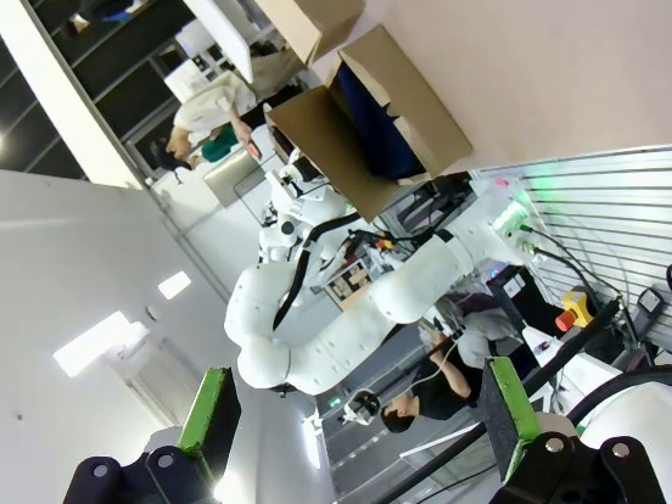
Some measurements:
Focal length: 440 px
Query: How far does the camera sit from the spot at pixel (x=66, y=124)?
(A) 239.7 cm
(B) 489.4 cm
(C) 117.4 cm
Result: (B) 489.4 cm
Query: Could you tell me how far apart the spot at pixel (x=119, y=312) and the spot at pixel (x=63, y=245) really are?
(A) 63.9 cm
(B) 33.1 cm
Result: (A) 63.9 cm
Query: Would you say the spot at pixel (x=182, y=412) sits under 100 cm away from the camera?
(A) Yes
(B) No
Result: (B) No
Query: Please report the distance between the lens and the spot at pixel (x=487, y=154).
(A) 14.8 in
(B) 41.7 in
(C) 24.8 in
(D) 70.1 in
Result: (C) 24.8 in
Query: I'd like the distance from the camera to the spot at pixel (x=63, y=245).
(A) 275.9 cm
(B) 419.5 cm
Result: (A) 275.9 cm
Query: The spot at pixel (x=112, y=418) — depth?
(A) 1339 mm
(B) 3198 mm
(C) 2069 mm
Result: (C) 2069 mm
